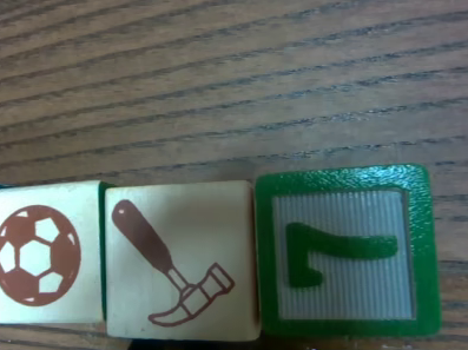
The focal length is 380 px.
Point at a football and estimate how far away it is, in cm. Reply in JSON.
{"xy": [37, 242], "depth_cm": 8.1}
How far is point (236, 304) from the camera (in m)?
0.071
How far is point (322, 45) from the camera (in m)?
0.100
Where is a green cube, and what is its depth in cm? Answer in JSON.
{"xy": [348, 271], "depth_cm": 6.8}
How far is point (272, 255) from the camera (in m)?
0.070
